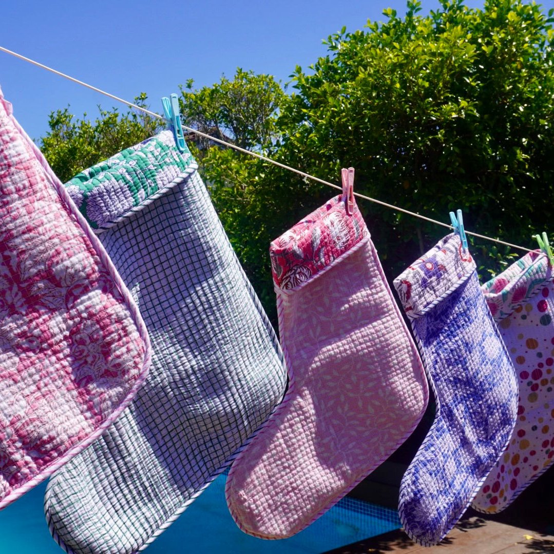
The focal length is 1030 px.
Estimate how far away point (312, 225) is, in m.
1.297
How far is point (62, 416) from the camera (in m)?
0.994
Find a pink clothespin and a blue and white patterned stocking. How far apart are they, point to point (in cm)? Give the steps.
Pink clothespin: pixel (347, 189), depth ≈ 134.8 cm
Blue and white patterned stocking: pixel (456, 389), depth ≈ 142.3 cm
Offset across the image ≈ 31.0 cm
Depth offset = 142.3 − 134.8 = 7.5 cm
Total distance = √(offset across the image² + depth offset²) = √(31.0² + 7.5²) = 31.9 cm
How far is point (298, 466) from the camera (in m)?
1.251
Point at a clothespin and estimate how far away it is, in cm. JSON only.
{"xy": [174, 119], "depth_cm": 121.1}
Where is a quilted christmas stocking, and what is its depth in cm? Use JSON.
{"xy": [329, 378], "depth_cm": 129.7}
